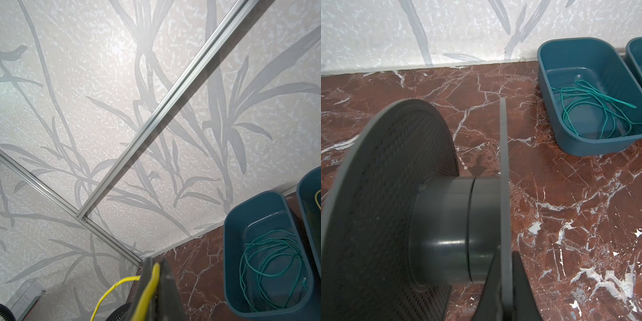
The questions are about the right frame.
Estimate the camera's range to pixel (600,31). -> approx. 0.416 meters
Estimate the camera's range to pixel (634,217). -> approx. 0.252 meters
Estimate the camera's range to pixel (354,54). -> approx. 0.476 meters
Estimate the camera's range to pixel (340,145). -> approx. 0.377 meters
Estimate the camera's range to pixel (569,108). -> approx. 0.356 meters
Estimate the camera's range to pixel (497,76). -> approx. 0.422 meters
